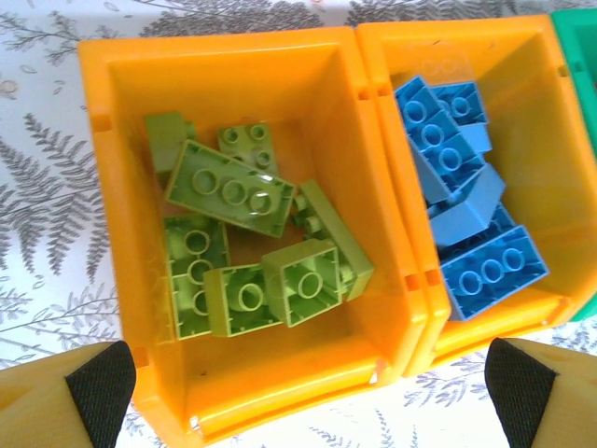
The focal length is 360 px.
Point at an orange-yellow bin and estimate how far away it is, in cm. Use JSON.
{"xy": [299, 81], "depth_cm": 19.1}
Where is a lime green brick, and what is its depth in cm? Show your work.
Location: (301, 271)
Endpoints: (296, 243), (310, 318)
Size in pixels = sqrt((310 - 296)^2 + (318 - 243)^2) = 76 px
True size: about 3.6 cm
Distance from the camera = focal length * true size / size in pixels = 360 * 3.6 / 76 = 17.1 cm
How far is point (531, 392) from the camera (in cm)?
7.6
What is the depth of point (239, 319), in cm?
17.0
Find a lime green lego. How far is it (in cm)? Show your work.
Location: (212, 184)
Endpoints: (174, 168), (288, 210)
Size in pixels = sqrt((288 - 174)^2 + (210 - 168)^2) = 121 px
True size: about 6.4 cm
Distance from the camera = focal length * true size / size in pixels = 360 * 6.4 / 121 = 19.0 cm
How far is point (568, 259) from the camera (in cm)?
20.8
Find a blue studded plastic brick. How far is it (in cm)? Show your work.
Location: (506, 263)
Endpoints: (476, 248), (502, 299)
Size in pixels = sqrt((502 - 476)^2 + (299 - 248)^2) = 57 px
True size: about 3.1 cm
Distance from the camera = focal length * true size / size in pixels = 360 * 3.1 / 57 = 19.6 cm
